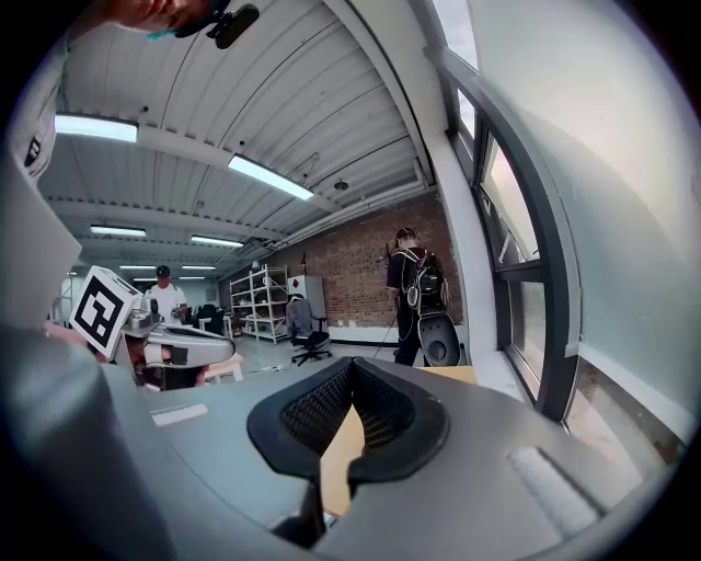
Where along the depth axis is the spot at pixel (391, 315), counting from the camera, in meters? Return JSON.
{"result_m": 2.850}
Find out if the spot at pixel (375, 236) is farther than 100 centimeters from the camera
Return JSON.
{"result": true}
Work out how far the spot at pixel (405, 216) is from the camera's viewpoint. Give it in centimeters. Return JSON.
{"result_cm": 269.5}
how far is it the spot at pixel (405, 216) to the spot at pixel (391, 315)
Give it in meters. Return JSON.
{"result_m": 1.751}
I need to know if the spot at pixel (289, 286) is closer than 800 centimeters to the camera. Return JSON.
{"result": true}
